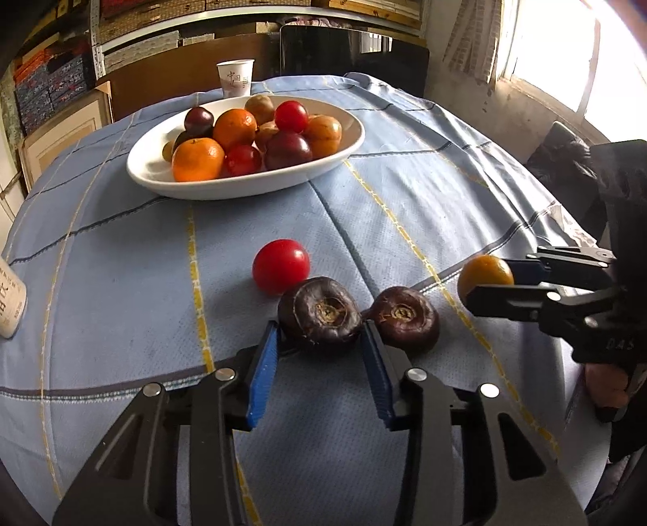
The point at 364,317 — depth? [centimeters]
The point at 364,317 is at a depth of 13.6 centimeters.
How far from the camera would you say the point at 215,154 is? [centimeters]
From the lens, the point at 215,154 is about 17.2 centimeters away.
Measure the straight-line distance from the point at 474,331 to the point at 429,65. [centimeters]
A string stretched from the point at 474,331 to the point at 429,65 would measure 181.4 centimeters.
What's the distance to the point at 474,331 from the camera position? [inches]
Measured from the camera, the point at 474,331 is 5.5 inches away.
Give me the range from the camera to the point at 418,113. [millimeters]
From the viewpoint of this photo, the point at 418,113 is 407 millimeters away.
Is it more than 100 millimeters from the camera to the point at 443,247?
Yes
